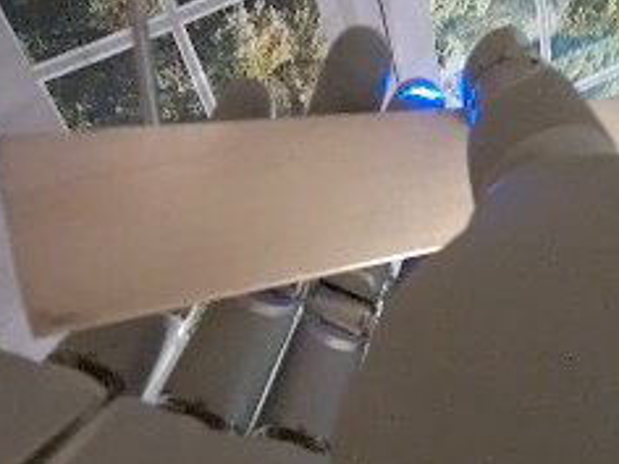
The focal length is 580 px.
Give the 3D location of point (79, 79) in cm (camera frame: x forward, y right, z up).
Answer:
(50.6, -18.2, 11.0)

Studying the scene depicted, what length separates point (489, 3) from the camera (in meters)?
0.57

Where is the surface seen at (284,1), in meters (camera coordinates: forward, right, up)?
(0.519, -0.018, 0.177)

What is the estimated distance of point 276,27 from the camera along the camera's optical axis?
0.53 m

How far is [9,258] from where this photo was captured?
1.806ft

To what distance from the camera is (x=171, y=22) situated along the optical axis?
505 millimetres

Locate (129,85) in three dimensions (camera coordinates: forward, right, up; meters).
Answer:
(0.515, -0.146, 0.110)

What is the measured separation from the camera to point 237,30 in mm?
520

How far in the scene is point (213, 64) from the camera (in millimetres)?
525

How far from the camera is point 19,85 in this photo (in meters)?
0.50

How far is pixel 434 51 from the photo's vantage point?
0.57 meters

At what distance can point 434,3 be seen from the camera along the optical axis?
552 mm
